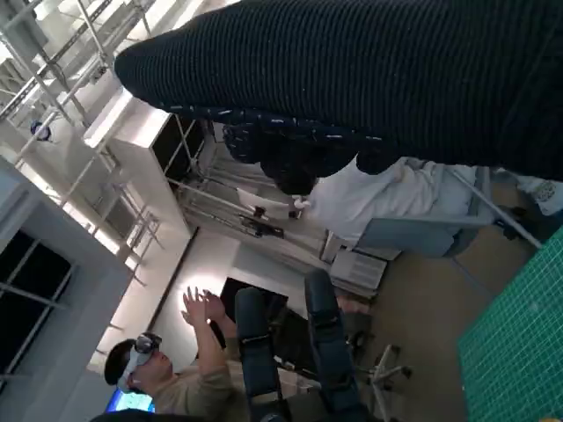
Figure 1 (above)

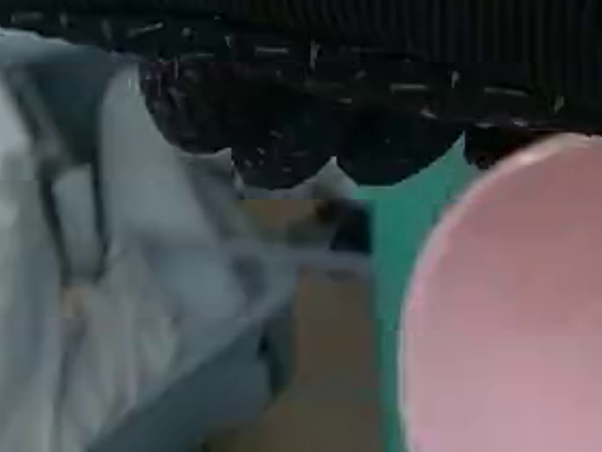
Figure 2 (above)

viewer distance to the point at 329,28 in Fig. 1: 7.9 cm.
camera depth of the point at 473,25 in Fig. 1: 6.7 cm.
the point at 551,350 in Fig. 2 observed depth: 20.8 cm.
